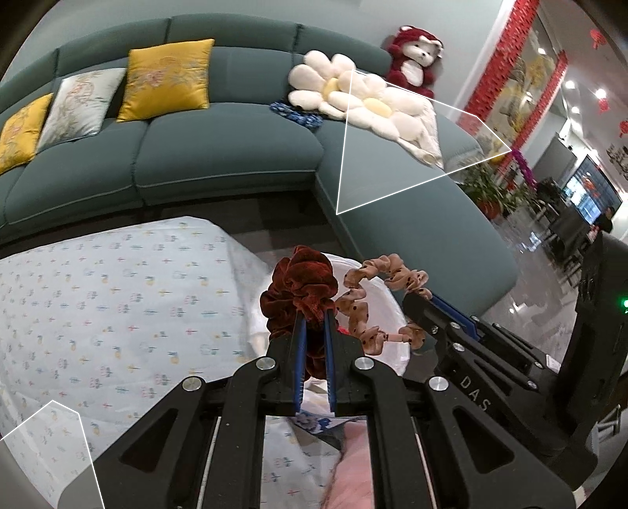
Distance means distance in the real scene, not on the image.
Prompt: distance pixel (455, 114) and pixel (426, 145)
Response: 0.616 meters

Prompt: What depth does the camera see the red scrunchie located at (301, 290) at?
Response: 0.132 meters

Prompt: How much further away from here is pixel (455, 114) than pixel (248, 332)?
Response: 0.933 meters

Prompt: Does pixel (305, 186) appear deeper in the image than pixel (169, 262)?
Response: yep

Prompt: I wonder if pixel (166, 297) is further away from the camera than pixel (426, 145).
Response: nope

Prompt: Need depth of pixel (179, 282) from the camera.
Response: 0.348 meters

